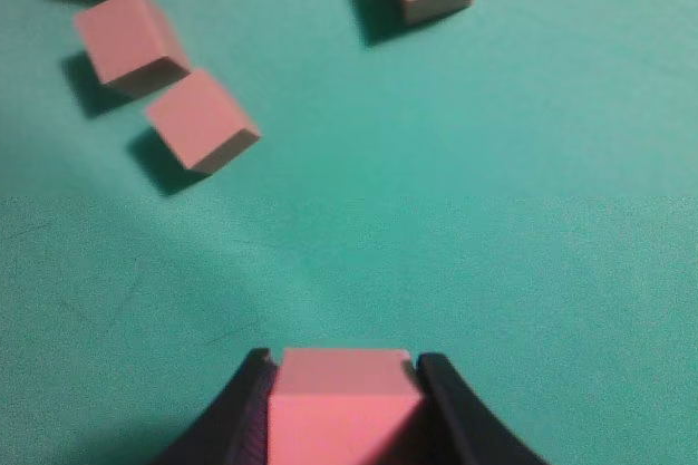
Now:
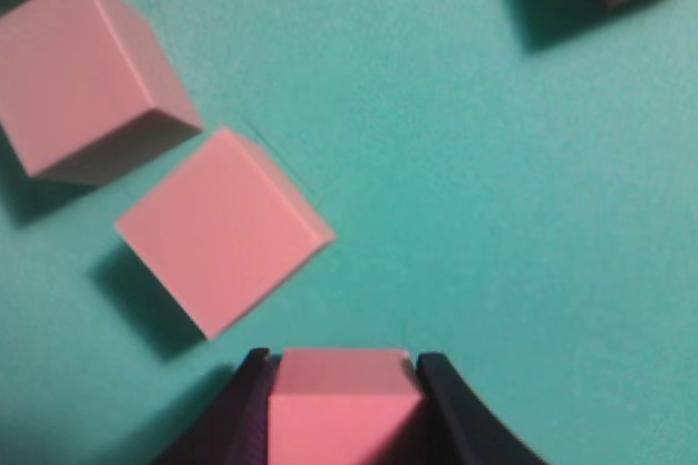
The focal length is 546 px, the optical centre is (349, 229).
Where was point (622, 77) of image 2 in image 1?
[413, 60]
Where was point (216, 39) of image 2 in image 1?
[202, 24]
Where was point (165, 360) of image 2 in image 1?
[163, 197]
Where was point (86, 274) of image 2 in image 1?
[124, 148]
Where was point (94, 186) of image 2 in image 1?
[131, 100]
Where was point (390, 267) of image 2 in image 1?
[287, 154]
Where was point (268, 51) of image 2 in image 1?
[229, 32]
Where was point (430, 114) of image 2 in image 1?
[314, 73]
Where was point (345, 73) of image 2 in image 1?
[270, 47]
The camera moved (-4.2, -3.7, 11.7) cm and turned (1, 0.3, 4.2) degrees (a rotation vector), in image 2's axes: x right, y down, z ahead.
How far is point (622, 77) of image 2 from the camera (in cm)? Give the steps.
Match in image 1: (413, 60)
Lens distortion: small
Without the rotation = (413, 60) rotated by (-1, -0.3, -4.2) degrees = (398, 66)
Parallax in x = 398 − 622 = -224 px
Pixels from centre = 398 − 349 = 49 px
Depth = (focal length × move right − pixels from centre × move ahead) / parallax = (546 × (-4.2) − 49 × 11.7) / (-224) = (-2293.2 − 573.3) / (-224) = -2866.5 / (-224) = 12.8 cm
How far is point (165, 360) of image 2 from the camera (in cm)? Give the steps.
Match in image 1: (163, 197)
Lens distortion: small
Without the rotation = (163, 197) rotated by (-1, -0.3, -4.2) degrees = (158, 220)
Parallax in y = 220 − 360 = -140 px
Pixels from centre = 220 − 229 = -9 px
Depth = (focal length × move down − pixels from centre × move ahead) / parallax = (546 × (-3.7) − (-9) × 11.7) / (-140) = (-2020.2 − (-105.3)) / (-140) = -1914.9 / (-140) = 13.7 cm
